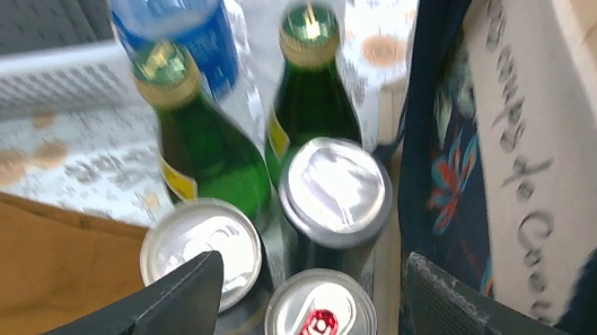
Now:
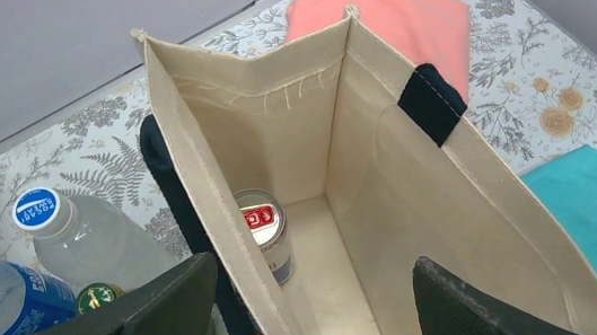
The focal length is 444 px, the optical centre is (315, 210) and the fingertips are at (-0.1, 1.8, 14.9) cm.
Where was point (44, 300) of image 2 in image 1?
[223, 35]
